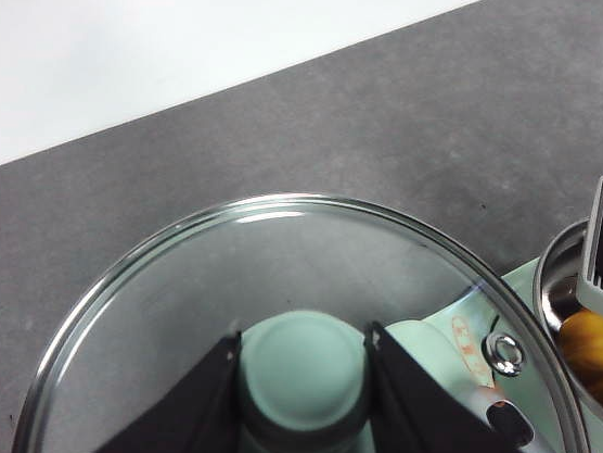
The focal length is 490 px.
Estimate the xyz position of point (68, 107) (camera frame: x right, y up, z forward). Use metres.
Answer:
(-0.240, 0.124, 0.513)

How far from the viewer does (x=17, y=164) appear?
0.526 metres

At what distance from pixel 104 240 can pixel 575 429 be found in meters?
0.429

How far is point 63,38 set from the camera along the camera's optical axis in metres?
0.458

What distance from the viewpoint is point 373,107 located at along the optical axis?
0.583 metres

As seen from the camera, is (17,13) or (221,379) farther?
(17,13)

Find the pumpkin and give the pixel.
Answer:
(600,345)

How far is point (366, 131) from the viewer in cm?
56.0

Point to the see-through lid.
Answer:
(167,290)

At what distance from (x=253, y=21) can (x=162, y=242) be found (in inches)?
17.64

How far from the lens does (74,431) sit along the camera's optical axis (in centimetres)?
13.8

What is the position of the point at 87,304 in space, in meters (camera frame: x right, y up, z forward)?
(-0.067, -0.024, 0.154)

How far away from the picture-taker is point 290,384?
103 mm

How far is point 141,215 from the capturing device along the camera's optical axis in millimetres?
489

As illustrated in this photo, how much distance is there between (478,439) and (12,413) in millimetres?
411

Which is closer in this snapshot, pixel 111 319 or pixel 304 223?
pixel 111 319

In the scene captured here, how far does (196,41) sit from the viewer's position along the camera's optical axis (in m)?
0.533

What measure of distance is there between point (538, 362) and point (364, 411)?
0.073m

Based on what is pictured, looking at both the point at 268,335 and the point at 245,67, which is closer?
the point at 268,335
